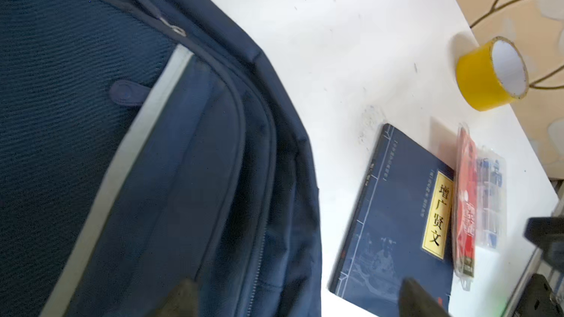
As viewed from the wrist camera, by how much is the yellow tape roll above or below the gripper's line?
A. 2.0cm up B. 2.0cm down
A. 2.0cm up
Which is closer, the backpack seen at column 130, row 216 or the yellow label, to the gripper fingertips?
A. the backpack B. the yellow label
A. the backpack
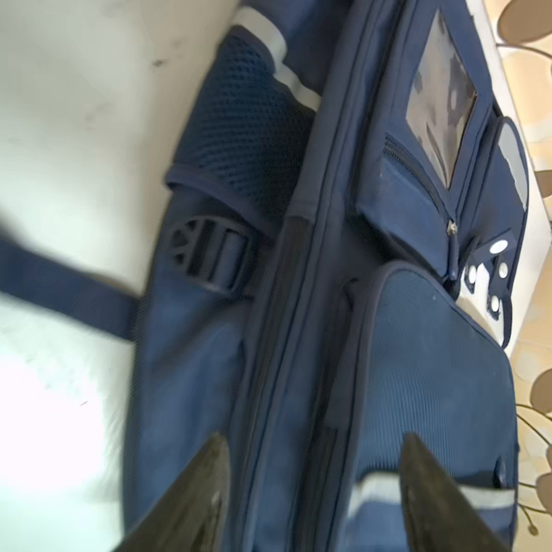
As viewed from the wrist camera, by how much is the strap seen at column 51, row 278 above or below the gripper's line?
A. 2.1cm up B. 2.1cm down
A. 2.1cm up
